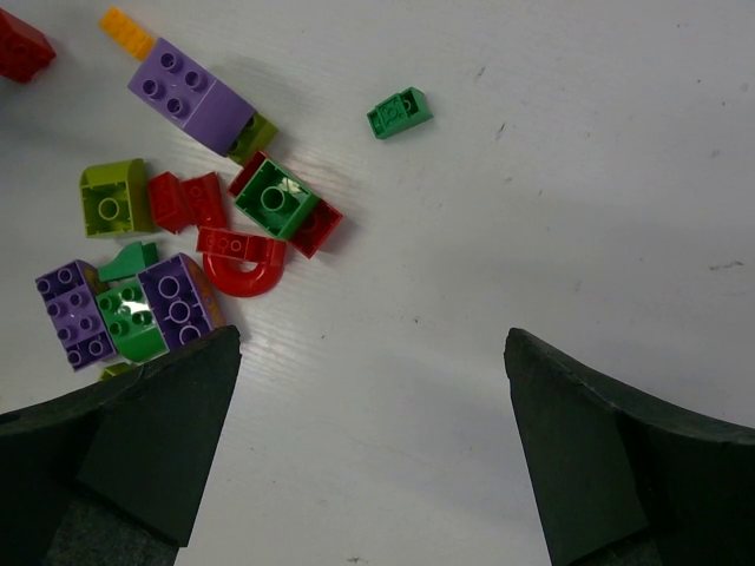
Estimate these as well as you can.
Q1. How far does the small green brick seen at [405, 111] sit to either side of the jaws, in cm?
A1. 1.4 centimetres to the right

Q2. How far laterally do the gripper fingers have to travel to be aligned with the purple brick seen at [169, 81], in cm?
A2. 10.6 centimetres to the left

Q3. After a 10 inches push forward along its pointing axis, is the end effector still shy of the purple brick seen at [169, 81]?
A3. No

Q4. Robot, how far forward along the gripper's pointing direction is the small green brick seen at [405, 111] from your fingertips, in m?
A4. 0.159 metres

